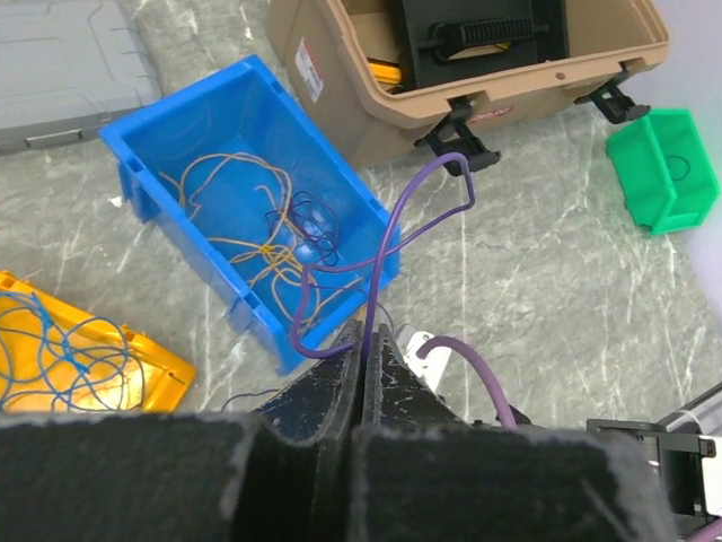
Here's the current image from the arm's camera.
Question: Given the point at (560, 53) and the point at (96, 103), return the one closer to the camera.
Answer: the point at (96, 103)

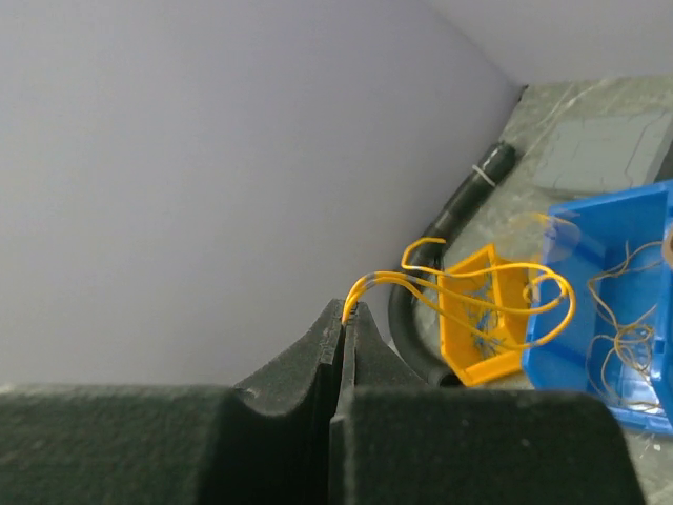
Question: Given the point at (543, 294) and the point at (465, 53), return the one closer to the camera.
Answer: the point at (543, 294)

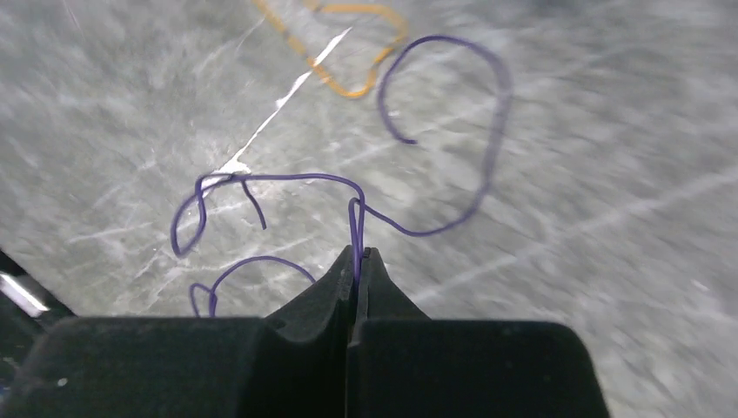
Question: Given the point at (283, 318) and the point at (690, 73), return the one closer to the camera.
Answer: the point at (283, 318)

